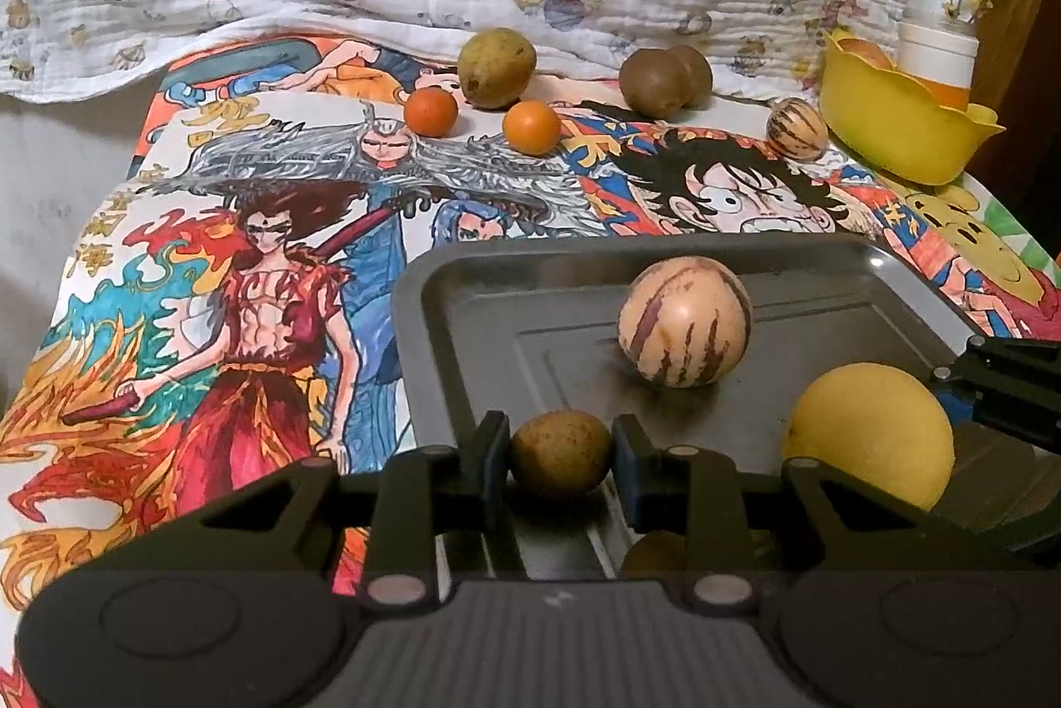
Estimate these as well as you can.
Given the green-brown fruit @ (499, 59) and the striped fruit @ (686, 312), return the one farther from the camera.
green-brown fruit
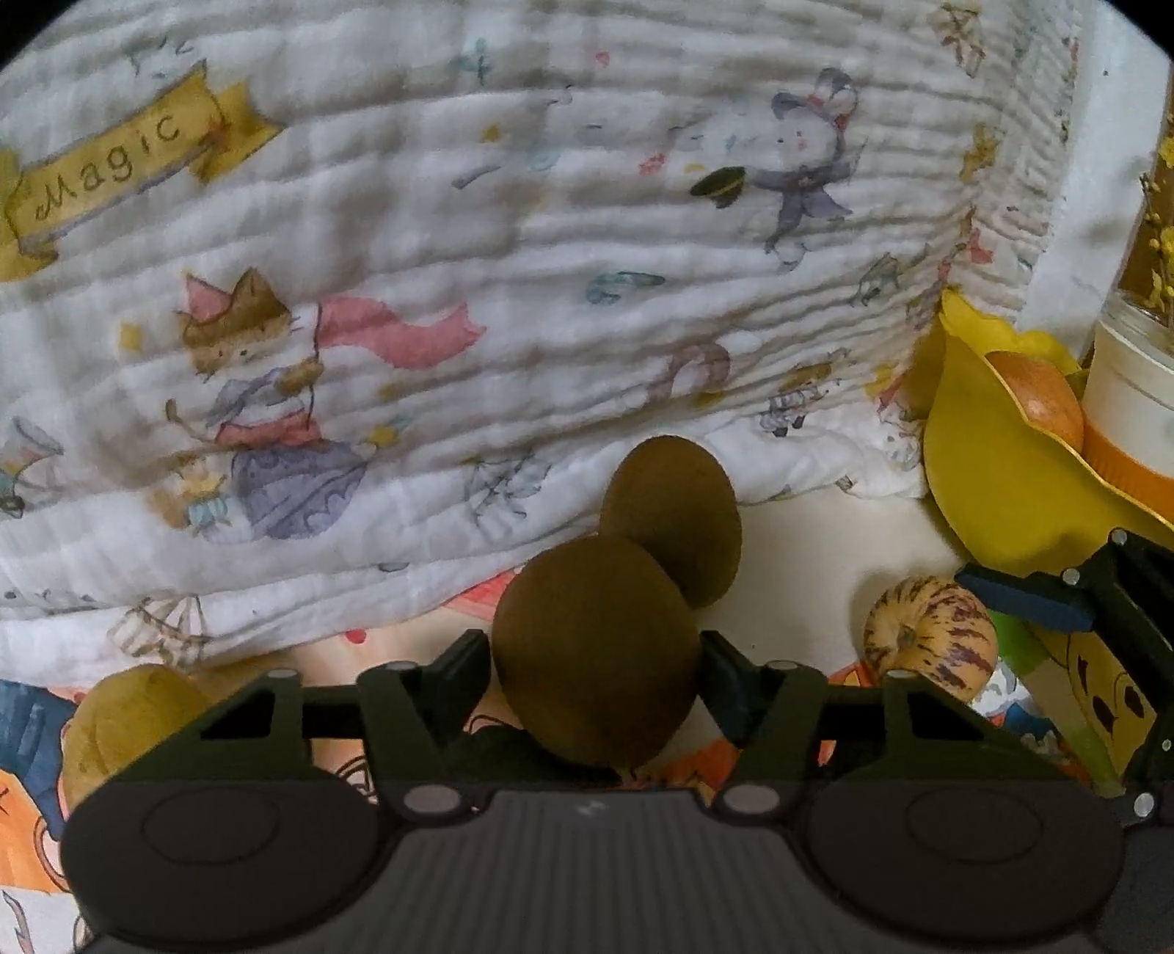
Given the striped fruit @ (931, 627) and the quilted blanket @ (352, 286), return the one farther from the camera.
striped fruit
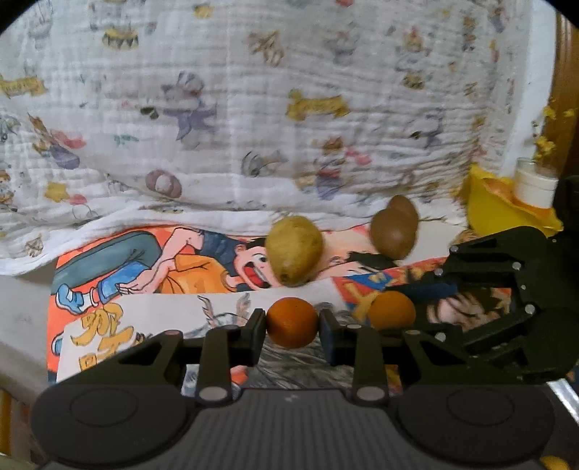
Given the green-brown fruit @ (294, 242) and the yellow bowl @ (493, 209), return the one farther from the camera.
yellow bowl
